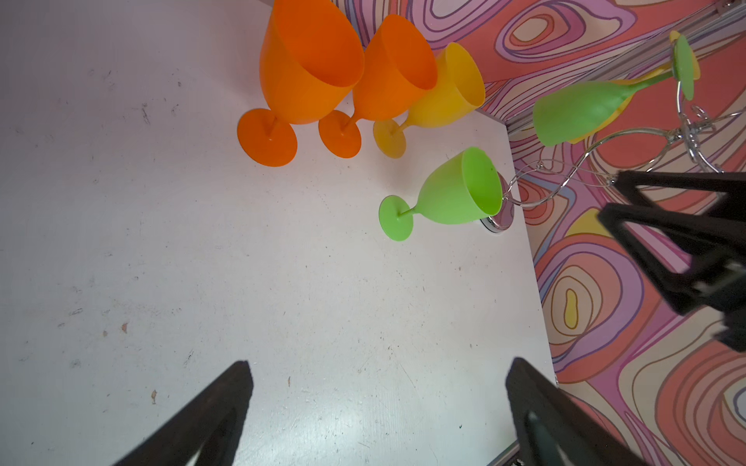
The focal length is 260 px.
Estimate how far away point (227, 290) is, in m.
0.29
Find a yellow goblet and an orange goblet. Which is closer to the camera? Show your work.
Yellow goblet: pixel (454, 98), depth ~ 33.5 cm
Orange goblet: pixel (291, 59), depth ~ 19.6 cm
Comparison: 19.6 < 33.5
Answer: orange goblet
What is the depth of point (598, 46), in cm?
57.8
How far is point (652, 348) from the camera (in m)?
0.56
